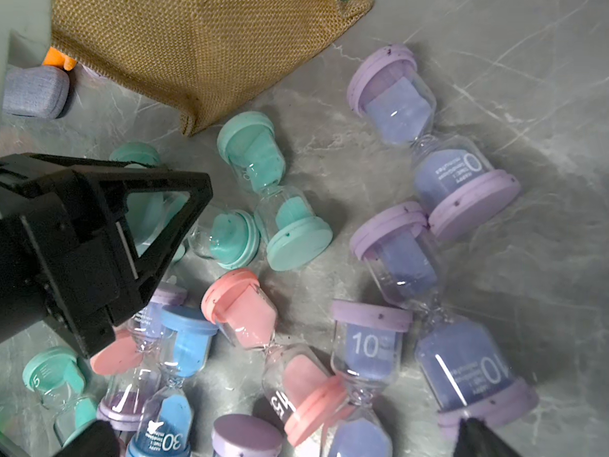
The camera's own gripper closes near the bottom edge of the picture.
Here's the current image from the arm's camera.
Is the closest approach of the TCP's axis to the teal hourglass seen at (229, 236) within 2 cm? True or false?
Answer:
false
